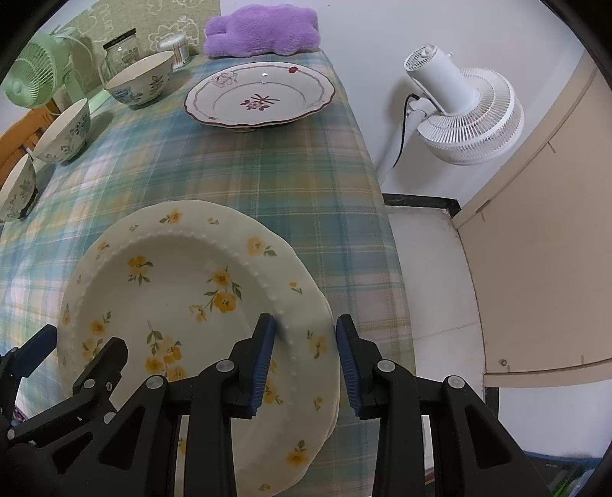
The spot at pixel (404, 250) closer than the spot at pixel (359, 275)?
Options: No | Yes
No
Depth comparison between the spot at pixel (279, 413) and the spot at pixel (285, 104): which is farther?
Options: the spot at pixel (279, 413) | the spot at pixel (285, 104)
the spot at pixel (285, 104)
Say which is nearer to the lens: the spot at pixel (311, 215) or the spot at pixel (148, 125).
Options: the spot at pixel (311, 215) | the spot at pixel (148, 125)
the spot at pixel (311, 215)
